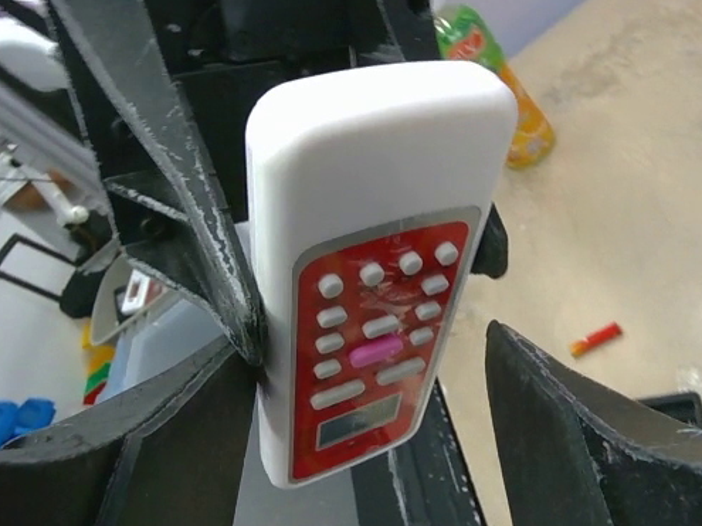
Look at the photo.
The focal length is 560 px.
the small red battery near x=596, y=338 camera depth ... 43.8 centimetres
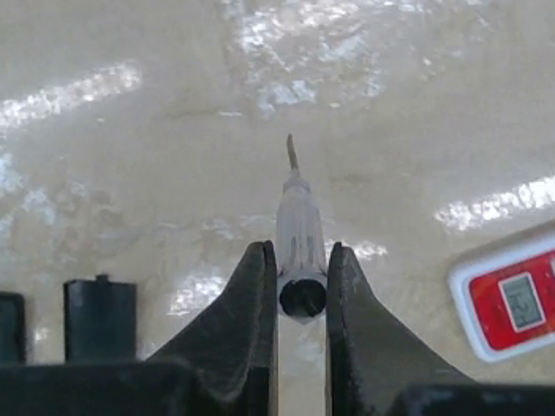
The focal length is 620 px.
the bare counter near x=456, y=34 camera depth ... 30.0 centimetres
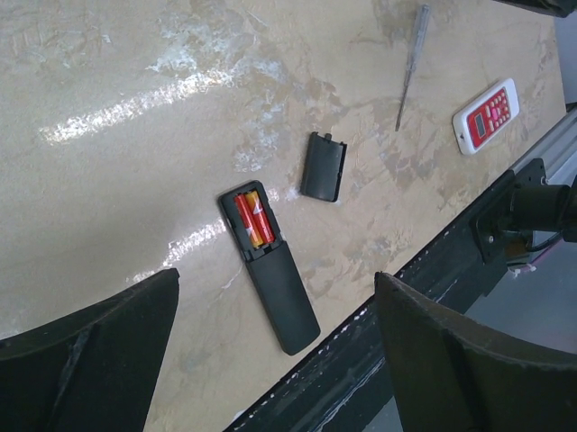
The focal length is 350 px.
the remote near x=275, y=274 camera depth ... 28.6 centimetres
